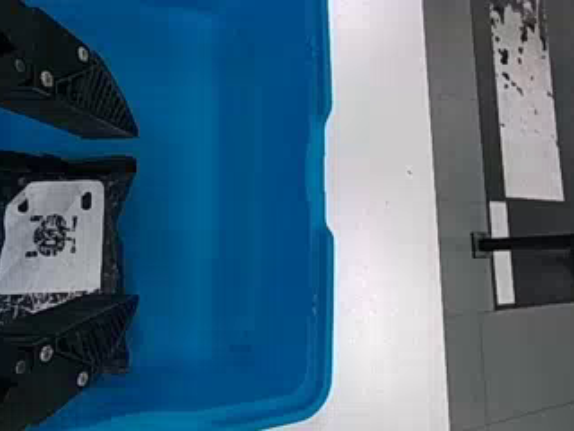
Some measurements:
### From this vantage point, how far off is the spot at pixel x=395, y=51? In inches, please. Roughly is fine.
It's 16 inches away.

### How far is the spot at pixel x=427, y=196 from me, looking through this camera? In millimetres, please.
About 412 millimetres from the camera.

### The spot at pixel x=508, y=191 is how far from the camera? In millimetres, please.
Roughly 1648 millimetres from the viewpoint.

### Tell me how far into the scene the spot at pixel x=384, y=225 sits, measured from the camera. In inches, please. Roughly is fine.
Looks like 15 inches.

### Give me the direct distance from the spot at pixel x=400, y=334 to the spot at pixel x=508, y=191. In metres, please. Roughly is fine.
About 1.52 metres, straight-line.

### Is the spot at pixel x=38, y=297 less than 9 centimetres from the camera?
No

